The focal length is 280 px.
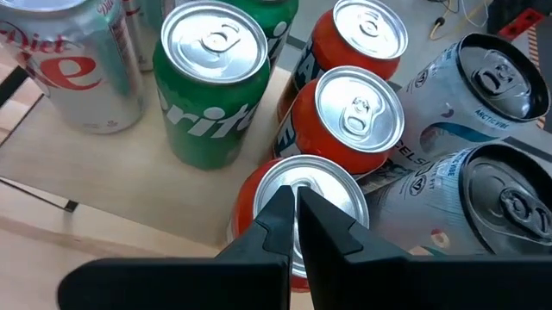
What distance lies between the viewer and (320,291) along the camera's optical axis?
0.075 metres

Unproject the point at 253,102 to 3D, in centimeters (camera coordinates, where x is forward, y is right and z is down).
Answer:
(15.7, -1.2, -2.8)

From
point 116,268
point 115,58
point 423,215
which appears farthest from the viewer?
point 115,58

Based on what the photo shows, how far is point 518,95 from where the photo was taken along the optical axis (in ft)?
0.447

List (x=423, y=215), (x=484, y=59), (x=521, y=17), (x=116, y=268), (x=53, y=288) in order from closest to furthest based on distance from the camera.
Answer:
(x=116, y=268) < (x=423, y=215) < (x=484, y=59) < (x=53, y=288) < (x=521, y=17)

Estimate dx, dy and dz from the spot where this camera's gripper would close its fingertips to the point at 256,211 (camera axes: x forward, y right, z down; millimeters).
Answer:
(9, -18, 6)

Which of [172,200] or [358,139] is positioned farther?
[172,200]

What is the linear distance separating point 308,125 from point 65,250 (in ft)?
1.073

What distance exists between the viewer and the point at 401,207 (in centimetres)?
13.5

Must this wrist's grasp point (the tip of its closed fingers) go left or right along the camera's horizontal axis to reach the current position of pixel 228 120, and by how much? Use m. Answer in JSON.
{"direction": "left", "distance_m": 0.037}

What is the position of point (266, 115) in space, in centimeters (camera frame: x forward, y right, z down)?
(27.6, -0.8, -3.6)

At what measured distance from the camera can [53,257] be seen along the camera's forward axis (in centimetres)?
30.8

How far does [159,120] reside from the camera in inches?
9.71

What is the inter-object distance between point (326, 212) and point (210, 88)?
8.9 cm

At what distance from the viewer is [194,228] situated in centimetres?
22.2

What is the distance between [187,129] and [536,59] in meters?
3.028

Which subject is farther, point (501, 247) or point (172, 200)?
point (172, 200)

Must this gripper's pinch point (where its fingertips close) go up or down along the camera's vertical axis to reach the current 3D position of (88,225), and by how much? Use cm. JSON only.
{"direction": "down", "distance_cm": 6.8}

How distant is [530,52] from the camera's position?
87.59 inches

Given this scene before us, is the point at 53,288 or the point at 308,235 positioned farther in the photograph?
the point at 53,288

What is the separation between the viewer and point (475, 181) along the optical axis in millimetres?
111

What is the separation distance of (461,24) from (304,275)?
271.4 centimetres

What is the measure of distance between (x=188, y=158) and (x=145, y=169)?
0.041 m

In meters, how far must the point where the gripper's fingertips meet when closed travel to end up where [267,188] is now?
0.019

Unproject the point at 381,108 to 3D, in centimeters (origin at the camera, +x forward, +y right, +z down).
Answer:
(15.7, 6.0, -2.4)

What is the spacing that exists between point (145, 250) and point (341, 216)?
0.325m

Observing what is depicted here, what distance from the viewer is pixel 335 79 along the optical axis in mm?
158
